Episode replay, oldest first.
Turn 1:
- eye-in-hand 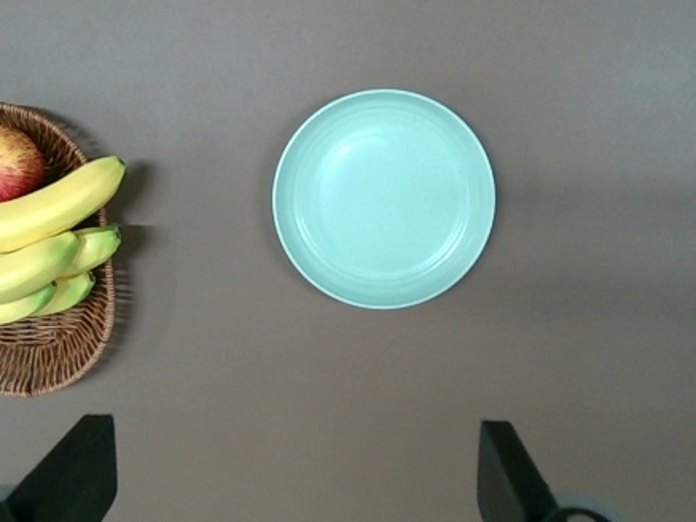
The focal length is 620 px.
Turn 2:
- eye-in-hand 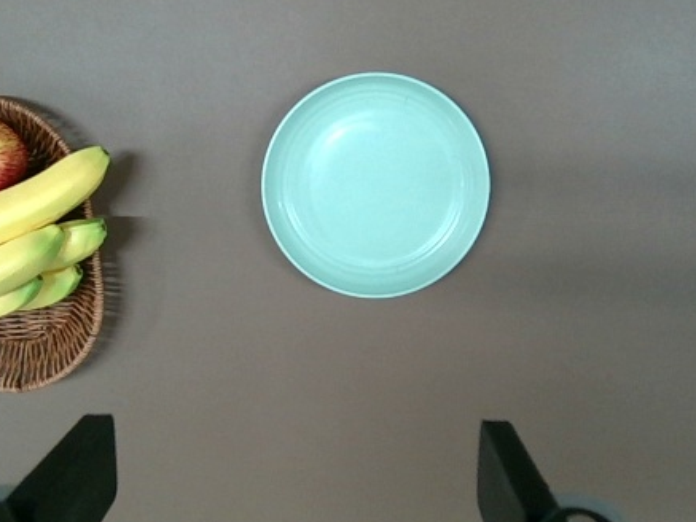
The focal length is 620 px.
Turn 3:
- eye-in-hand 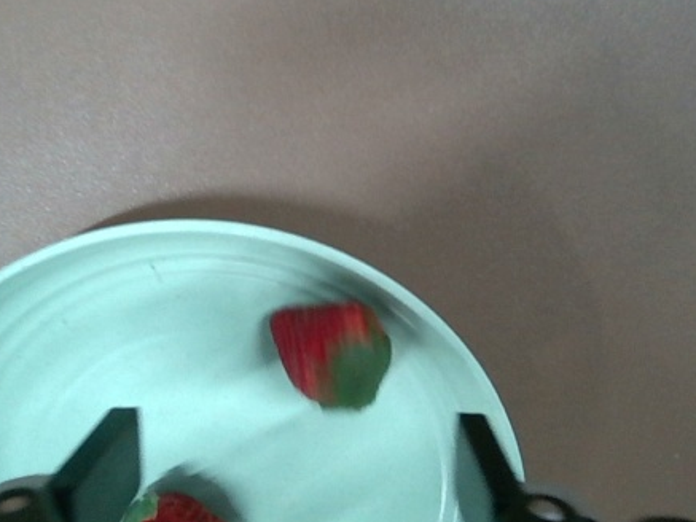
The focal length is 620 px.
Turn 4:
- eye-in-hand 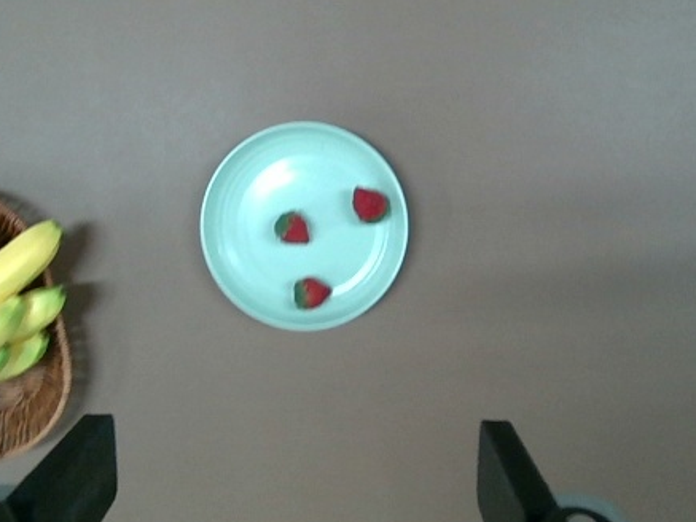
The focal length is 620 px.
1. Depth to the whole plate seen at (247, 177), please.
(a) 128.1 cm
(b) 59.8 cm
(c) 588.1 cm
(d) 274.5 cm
b
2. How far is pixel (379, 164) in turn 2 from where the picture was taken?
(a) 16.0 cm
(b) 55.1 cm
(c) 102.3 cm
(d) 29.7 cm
b
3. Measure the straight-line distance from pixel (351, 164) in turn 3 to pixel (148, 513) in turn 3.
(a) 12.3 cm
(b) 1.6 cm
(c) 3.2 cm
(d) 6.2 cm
a
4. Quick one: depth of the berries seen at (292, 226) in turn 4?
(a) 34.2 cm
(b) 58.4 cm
b
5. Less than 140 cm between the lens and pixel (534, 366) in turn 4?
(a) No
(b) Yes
b
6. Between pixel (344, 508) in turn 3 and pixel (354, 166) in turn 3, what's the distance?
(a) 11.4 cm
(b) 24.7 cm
a
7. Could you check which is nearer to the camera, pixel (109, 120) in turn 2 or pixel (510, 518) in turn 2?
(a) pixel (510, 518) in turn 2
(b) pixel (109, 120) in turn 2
a
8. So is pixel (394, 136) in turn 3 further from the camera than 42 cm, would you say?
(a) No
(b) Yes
a
